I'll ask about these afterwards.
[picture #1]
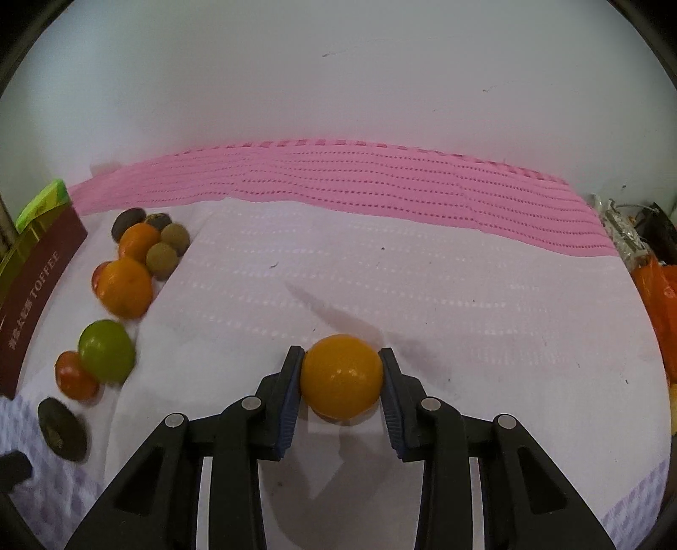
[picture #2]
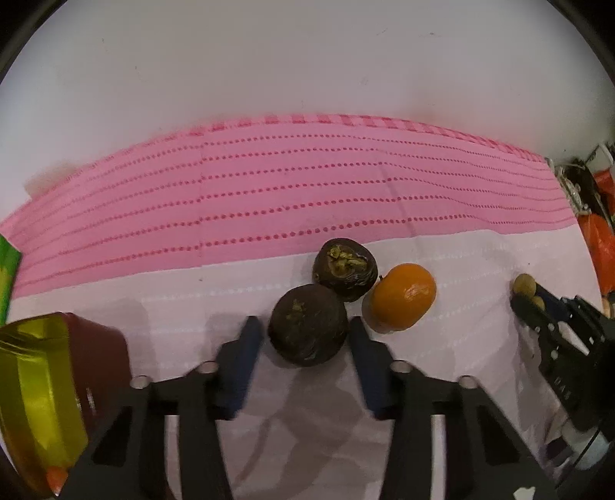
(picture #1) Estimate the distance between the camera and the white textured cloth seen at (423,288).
About 0.159 m.
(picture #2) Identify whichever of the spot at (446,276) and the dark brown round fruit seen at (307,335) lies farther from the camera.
Looks like the spot at (446,276).
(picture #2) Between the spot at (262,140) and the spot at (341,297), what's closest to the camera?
Pretty sure it's the spot at (341,297).
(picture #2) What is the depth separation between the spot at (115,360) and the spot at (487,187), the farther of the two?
0.079 m.
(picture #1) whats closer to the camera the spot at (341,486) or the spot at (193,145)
That's the spot at (341,486).
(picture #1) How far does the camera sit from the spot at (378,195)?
The spot at (378,195) sits about 0.223 m away.
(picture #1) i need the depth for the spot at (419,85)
Its depth is about 0.238 m.
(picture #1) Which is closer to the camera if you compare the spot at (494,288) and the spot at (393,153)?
It's the spot at (494,288).
